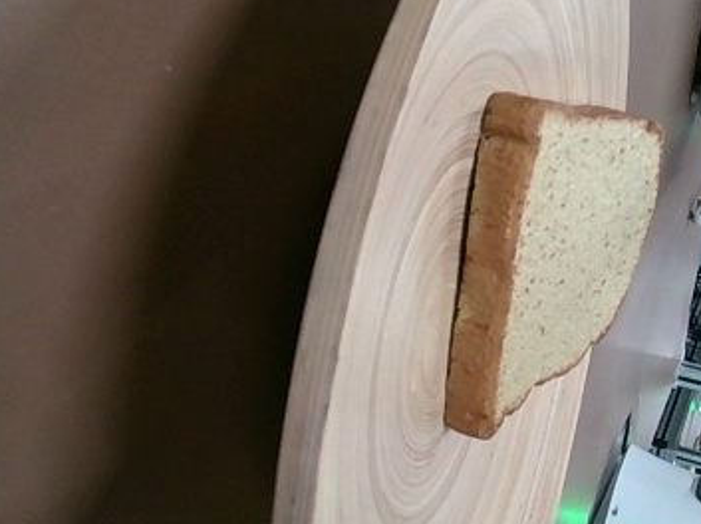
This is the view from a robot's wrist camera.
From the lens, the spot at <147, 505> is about 15.8 centimeters away.
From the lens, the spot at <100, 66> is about 12.8 centimeters away.
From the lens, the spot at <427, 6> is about 13.6 centimeters away.
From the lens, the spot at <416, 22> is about 13.4 centimeters away.
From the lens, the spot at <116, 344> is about 14.2 centimeters away.
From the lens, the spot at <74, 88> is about 12.5 centimeters away.
